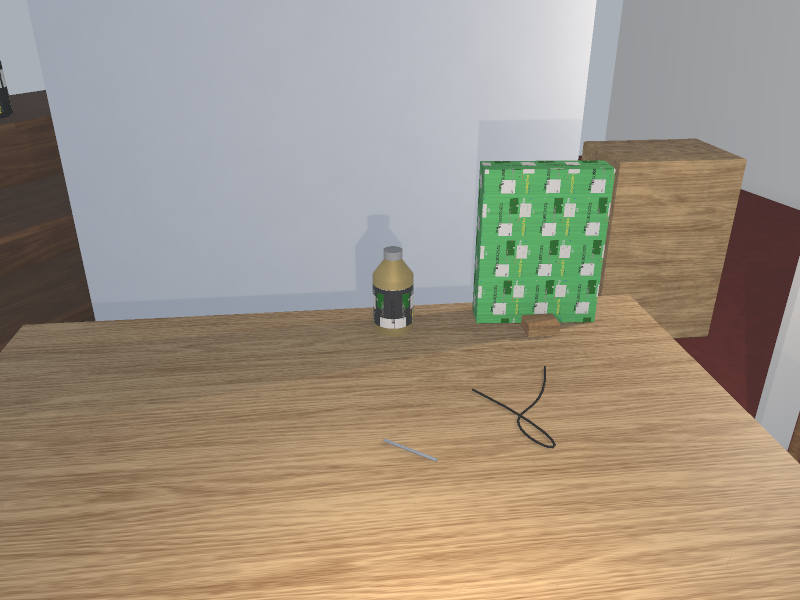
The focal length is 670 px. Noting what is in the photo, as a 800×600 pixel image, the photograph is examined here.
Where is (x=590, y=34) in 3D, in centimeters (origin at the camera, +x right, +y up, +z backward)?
(38.3, 53.4, -135.6)

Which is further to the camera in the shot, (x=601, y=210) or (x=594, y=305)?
(x=594, y=305)

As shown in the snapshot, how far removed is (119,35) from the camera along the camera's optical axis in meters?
1.256

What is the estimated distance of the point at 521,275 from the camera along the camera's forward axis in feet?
3.553

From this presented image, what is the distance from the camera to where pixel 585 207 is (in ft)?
3.402

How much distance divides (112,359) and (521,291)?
643 mm

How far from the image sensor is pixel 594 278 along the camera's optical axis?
1089 millimetres

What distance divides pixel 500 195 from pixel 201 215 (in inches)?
27.33

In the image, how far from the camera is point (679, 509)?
0.726 meters

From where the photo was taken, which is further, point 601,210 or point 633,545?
point 601,210

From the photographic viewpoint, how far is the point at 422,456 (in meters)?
0.806

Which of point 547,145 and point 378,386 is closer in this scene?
point 378,386

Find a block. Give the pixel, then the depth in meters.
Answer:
[540,325], 1.069 meters

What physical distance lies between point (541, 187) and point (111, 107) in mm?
850

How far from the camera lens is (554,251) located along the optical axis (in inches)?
42.00

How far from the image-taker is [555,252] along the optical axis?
3.502ft

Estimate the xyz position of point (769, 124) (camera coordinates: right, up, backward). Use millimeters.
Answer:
(2429, 1154, -4431)

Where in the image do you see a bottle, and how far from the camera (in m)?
[393,295], 1.045 m

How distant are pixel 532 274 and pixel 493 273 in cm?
6.3
